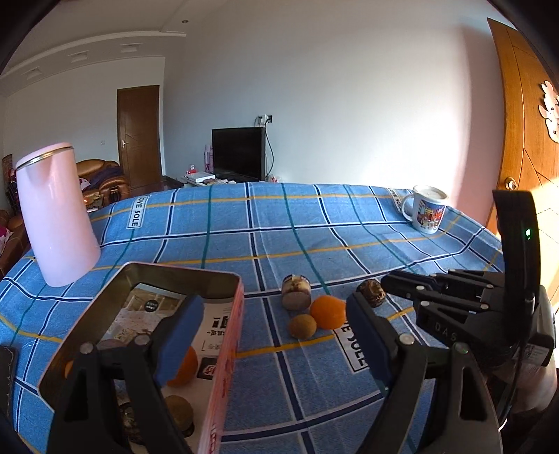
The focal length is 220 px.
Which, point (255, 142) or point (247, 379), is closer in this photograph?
point (247, 379)

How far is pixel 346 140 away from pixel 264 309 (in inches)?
51.65

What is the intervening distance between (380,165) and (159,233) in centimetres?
122.7

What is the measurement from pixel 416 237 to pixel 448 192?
82.4 cm

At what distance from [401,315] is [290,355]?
14.6 cm

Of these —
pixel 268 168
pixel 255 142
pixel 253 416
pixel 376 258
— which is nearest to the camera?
pixel 253 416

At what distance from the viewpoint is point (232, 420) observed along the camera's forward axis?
118 millimetres

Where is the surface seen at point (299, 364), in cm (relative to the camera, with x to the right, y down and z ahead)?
(2.4, 11.2, 16.6)

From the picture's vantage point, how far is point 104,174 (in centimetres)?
245.2

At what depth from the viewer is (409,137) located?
921 millimetres

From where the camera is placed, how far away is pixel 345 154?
1.262m

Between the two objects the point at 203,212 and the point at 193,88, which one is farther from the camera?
the point at 193,88

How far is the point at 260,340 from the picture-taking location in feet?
0.627

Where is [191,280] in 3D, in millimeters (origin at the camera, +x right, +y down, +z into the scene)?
(-90, 46, 221)

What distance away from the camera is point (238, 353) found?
0.176 m

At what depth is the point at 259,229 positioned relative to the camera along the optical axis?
1.270 feet

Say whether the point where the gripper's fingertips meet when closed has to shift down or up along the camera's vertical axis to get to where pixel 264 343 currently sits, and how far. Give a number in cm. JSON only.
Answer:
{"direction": "down", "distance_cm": 6.6}

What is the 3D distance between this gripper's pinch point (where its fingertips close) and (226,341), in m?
0.055

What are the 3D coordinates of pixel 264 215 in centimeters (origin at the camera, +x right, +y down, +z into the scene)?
(-1.7, -4.5, 40.9)

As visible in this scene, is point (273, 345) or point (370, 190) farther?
point (370, 190)

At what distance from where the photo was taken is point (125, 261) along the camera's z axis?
288 millimetres

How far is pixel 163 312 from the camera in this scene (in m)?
0.210

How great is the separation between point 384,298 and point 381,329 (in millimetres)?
180

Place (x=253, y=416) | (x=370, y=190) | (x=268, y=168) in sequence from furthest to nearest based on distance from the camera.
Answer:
(x=268, y=168) → (x=370, y=190) → (x=253, y=416)

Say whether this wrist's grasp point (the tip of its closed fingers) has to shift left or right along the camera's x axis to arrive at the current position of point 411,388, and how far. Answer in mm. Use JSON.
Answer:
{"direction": "right", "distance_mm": 43}

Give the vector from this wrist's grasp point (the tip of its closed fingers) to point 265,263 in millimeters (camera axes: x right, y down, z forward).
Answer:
(-11, 0, 173)

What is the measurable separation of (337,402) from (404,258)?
272 millimetres
